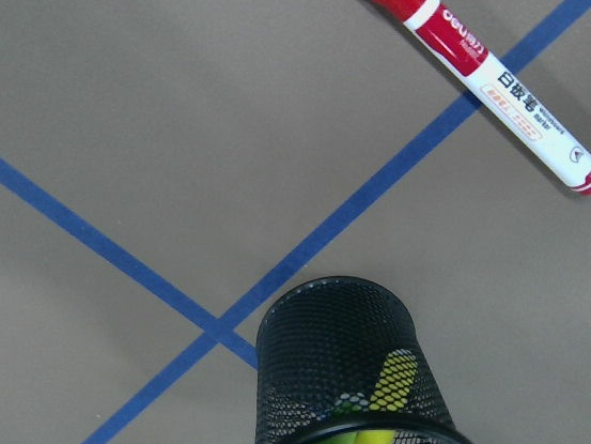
what is distance of the spot at pixel 100,348 to the camera
[centimeters] Number only.
Answer: 25.1
So how far away from us is the spot at pixel 572,340 in this picture, in centimeters? Number only.
Answer: 26.1
How far does the spot at pixel 542,120 lie from the point of view of this shot, in centimeters? Number only.
Answer: 20.1
Which one is farther, camera-wise: the spot at pixel 562,259 or the spot at pixel 11,29?
Answer: spot at pixel 562,259
depth from camera for the spot at pixel 280,41
[centimeters] Number only.
Answer: 19.6
What's the depth of the spot at pixel 182,209 in this frame, in centimeters? Number only.
Answer: 22.3
